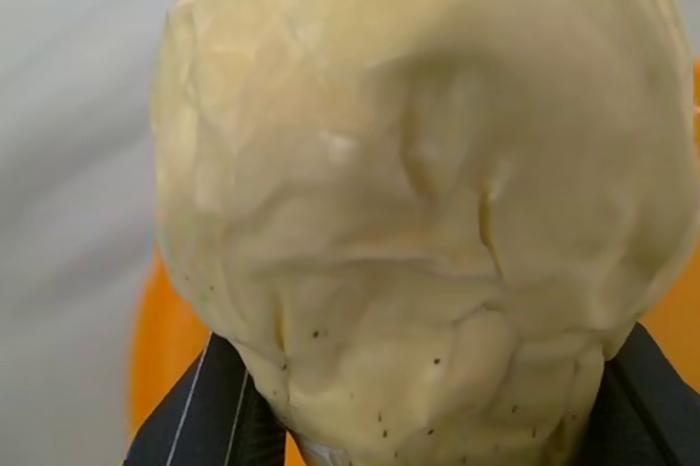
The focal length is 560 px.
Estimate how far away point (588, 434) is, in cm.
6.9
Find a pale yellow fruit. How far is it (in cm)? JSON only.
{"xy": [431, 175], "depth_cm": 5.4}
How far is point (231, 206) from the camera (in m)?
0.058
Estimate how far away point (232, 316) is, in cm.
6.3
